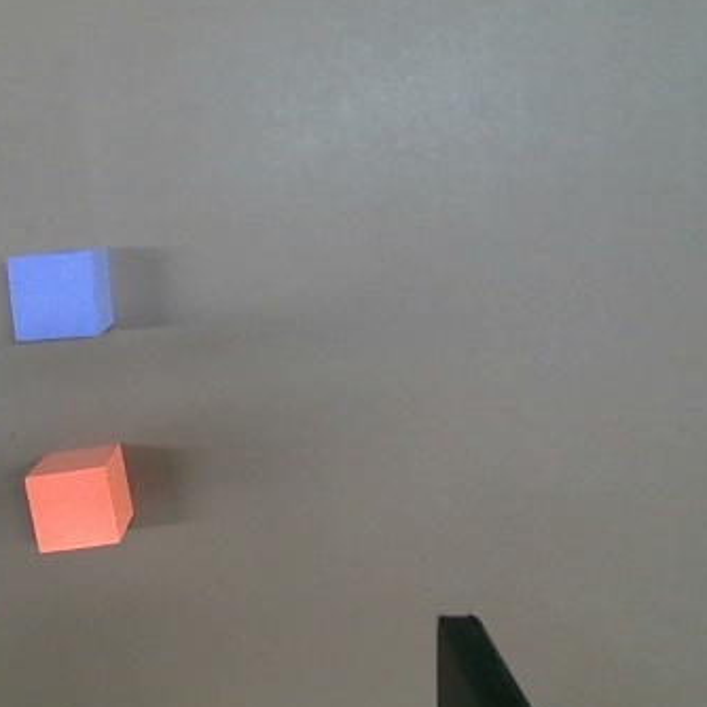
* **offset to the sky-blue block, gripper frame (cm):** 12.0 left, 4.3 up and 42.4 forward
